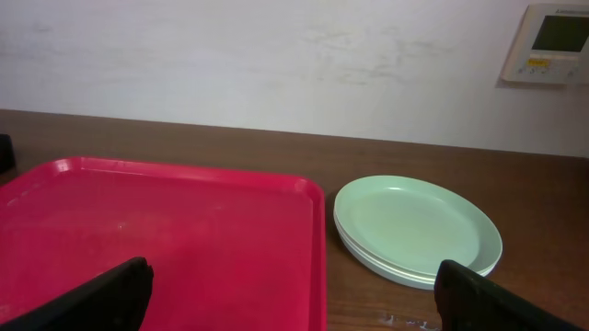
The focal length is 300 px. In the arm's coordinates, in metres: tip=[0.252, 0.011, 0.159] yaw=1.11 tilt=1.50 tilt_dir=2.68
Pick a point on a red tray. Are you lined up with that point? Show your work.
Red tray: at (222, 225)
Going straight down, the gripper lands: below the image
Error right in the image ≈ -0.079 m
Error up in the image ≈ 0.214 m
Image right, in the arm's axes = (cos(yaw), sin(yaw)) = (cos(1.11), sin(1.11)) = (0.445, 0.896)
Image up, in the arm's axes = (-sin(yaw), cos(yaw)) = (-0.896, 0.445)
Move = error right · image right + error up · image up = -0.079 · (0.445, 0.896) + 0.214 · (-0.896, 0.445) = (-0.227, 0.024) m
New position = tip + move = (0.252, 0.011) + (-0.227, 0.024) = (0.025, 0.035) m
Distance to move = √((-0.227)² + 0.024²) = 0.228 m
Lined up (within 0.02 m)? 0.228 ≥ 0.02, so no
